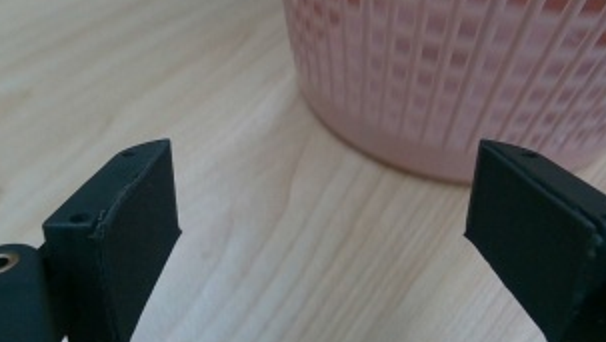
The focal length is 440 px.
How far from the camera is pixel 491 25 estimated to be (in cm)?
14.3

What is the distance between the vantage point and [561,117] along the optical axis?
17.1 cm

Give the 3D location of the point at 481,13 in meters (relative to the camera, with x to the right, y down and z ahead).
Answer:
(0.058, -0.052, 0.142)

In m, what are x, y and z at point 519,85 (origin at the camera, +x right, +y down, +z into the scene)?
(0.079, -0.031, 0.159)

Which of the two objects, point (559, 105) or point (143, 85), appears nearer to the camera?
point (559, 105)

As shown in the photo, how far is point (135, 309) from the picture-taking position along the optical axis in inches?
3.13

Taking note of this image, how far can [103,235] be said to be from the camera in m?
0.068

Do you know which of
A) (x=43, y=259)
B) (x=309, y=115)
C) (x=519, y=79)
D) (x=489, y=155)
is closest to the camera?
(x=43, y=259)

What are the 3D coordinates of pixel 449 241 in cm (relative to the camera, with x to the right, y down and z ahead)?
(6.6, 3.2, 20.0)

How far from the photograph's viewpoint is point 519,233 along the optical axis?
0.090 m

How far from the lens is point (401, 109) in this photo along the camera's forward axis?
187 millimetres

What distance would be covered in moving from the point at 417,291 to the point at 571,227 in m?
0.116

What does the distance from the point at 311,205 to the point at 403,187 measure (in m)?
0.047

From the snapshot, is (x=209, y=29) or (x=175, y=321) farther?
(x=209, y=29)

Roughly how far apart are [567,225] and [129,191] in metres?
0.077

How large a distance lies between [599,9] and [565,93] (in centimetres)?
3.5

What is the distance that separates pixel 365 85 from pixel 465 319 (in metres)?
0.105

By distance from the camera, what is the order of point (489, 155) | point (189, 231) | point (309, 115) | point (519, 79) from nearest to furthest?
1. point (489, 155)
2. point (519, 79)
3. point (189, 231)
4. point (309, 115)

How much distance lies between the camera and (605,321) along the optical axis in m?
0.076

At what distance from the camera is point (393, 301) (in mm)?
182

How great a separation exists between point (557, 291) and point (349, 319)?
4.26 inches

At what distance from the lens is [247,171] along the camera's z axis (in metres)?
0.226
